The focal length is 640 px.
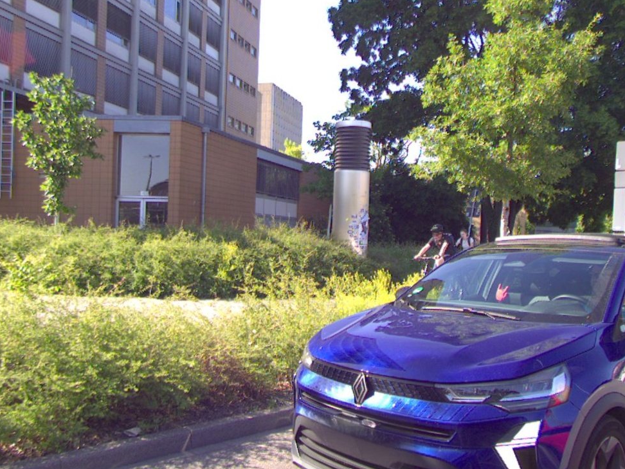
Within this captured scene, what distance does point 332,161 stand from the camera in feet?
67.8

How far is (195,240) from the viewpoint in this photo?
570 inches

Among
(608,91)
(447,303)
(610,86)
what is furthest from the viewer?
(610,86)

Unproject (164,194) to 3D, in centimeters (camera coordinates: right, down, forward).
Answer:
(-511, -132, 2163)

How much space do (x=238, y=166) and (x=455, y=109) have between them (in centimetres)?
1644

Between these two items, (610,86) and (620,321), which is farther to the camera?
(610,86)

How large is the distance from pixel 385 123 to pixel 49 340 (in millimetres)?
32560

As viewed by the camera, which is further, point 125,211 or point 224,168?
point 224,168

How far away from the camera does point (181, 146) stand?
21.2 m

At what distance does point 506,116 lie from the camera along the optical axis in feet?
29.9

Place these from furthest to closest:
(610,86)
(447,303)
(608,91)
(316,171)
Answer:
(610,86)
(608,91)
(316,171)
(447,303)

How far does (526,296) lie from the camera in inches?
210

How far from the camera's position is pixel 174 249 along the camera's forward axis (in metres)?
13.5

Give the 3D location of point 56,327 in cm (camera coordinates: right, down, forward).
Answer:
(-203, 71, 493)

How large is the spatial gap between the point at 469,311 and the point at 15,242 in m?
13.0

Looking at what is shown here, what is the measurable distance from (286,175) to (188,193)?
9697mm

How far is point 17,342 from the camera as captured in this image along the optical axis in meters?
4.83

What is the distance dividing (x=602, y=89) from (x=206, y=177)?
17.4 m

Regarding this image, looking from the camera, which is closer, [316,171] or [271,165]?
[316,171]

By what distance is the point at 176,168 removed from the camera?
21229 mm

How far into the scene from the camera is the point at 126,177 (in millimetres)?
22611

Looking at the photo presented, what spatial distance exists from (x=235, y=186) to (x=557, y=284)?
20.0m

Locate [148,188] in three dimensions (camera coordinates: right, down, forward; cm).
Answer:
(-635, -169, 2433)
